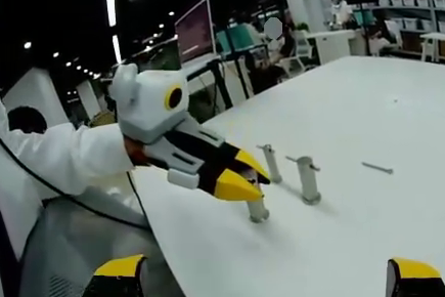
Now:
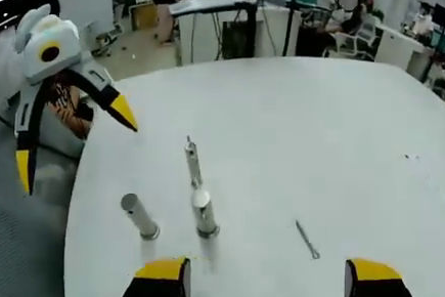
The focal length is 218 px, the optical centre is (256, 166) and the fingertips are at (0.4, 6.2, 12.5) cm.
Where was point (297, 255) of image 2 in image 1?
[379, 178]
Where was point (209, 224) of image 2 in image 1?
[312, 193]
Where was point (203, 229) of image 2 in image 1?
[309, 198]
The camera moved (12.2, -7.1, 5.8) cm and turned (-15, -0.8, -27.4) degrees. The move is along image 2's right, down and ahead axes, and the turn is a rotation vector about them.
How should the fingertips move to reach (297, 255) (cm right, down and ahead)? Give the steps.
In image 1: (379, 178)
Lens distortion: too large to triangulate
Estimated depth ≈ 22.1 cm
Right of the camera ≈ 4.5 cm
Down from the camera ≈ 9.8 cm
From the fingertips = (right, down, depth) − fingertips = (4.5, 9.8, 22.1) − (0.4, 6.2, 12.5) = (4.1, 3.6, 9.6) cm
Between the fingers? no
